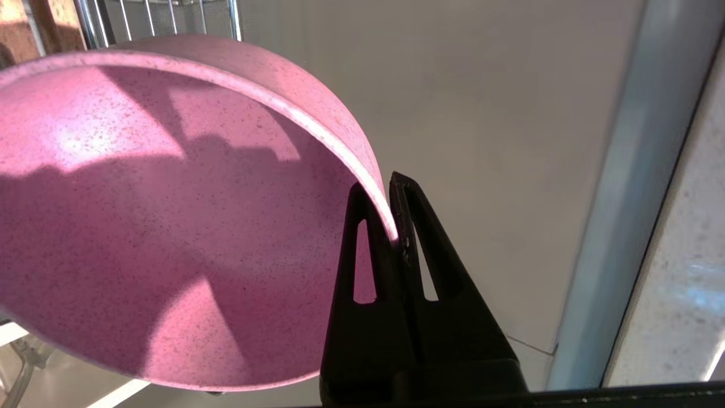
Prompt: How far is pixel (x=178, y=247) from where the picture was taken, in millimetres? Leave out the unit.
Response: 171

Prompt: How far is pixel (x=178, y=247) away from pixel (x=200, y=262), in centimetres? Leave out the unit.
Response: 1.2

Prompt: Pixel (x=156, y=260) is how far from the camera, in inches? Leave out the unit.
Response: 6.5

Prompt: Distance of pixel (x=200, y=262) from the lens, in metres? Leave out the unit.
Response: 0.175

